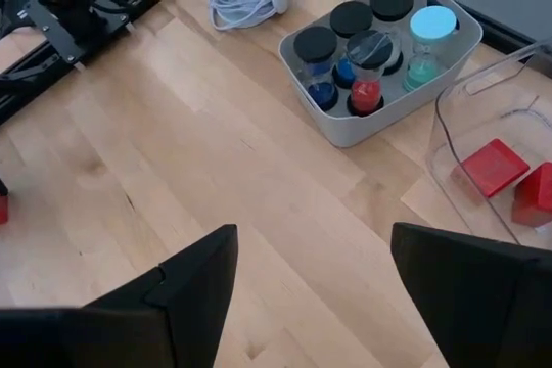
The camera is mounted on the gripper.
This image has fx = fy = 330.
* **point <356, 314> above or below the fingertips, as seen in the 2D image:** below
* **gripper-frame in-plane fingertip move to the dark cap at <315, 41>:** right 2 cm; up 7 cm
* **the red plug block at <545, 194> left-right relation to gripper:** right
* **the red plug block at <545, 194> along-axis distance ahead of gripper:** 18 cm
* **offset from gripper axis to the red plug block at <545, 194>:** right 22 cm; down 6 cm
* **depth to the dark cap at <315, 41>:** 35 cm
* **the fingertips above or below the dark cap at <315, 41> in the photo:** below
